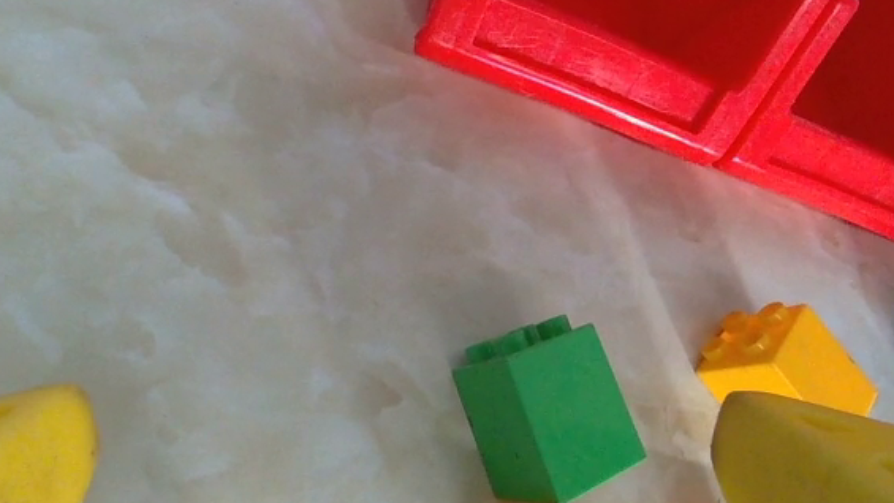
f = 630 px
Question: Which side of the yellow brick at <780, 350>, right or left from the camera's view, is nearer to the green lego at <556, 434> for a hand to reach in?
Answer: left

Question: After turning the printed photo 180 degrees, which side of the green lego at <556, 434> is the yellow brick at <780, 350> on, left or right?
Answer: left

